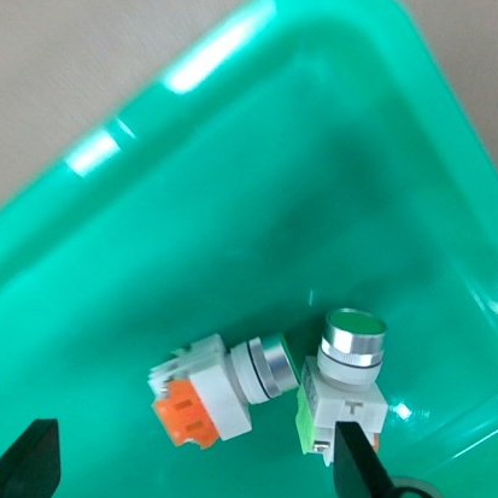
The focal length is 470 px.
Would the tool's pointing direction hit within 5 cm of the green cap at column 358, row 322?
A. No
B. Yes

A.

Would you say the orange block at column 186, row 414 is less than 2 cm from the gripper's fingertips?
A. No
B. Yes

A.

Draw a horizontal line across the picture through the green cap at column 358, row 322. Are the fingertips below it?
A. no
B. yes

B.

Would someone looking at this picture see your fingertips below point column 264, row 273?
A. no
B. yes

B.

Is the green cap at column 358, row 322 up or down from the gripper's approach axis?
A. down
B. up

B.

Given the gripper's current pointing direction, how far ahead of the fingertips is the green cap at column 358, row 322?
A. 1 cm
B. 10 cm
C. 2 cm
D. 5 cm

D.

